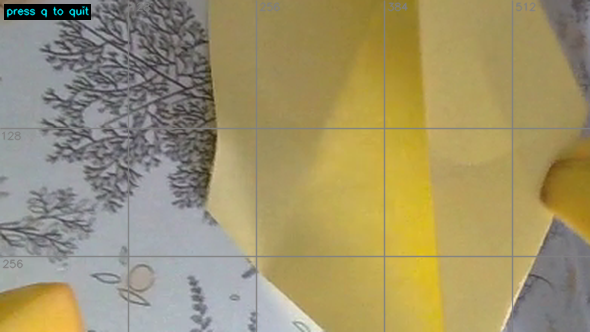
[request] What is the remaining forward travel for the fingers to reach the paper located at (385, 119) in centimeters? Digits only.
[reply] 13.1
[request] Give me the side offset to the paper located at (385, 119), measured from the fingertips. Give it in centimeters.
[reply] right 0.7
